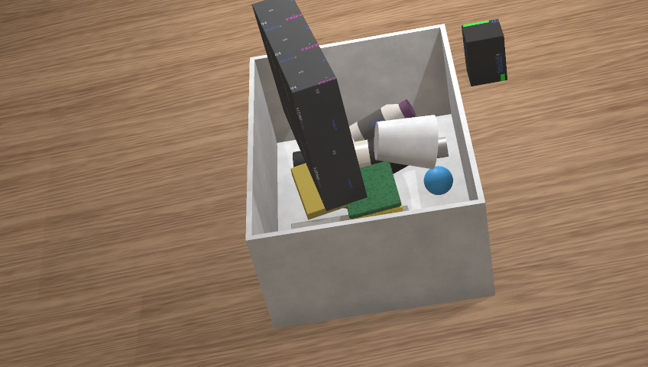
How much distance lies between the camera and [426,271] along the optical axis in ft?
4.511

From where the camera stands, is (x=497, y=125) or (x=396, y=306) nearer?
(x=396, y=306)

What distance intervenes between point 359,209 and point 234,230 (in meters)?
0.279

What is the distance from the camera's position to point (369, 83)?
1.658m

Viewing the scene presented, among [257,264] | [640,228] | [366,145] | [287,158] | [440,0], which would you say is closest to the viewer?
[257,264]

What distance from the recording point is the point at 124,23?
2101 mm

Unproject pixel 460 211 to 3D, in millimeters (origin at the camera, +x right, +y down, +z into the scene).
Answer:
(168, 34, 1307)

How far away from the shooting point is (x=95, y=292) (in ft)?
5.087

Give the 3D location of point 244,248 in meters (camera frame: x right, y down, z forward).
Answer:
(-0.118, 0.095, 1.563)

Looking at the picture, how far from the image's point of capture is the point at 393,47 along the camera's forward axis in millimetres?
1615

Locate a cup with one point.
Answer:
[407, 141]

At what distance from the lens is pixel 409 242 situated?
4.393ft

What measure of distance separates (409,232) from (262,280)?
203mm

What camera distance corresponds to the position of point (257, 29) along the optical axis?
199.8cm

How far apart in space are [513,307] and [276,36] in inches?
18.72

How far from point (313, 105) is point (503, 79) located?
0.540 metres

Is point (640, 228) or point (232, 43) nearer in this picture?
point (640, 228)

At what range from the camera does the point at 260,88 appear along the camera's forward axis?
5.349 feet
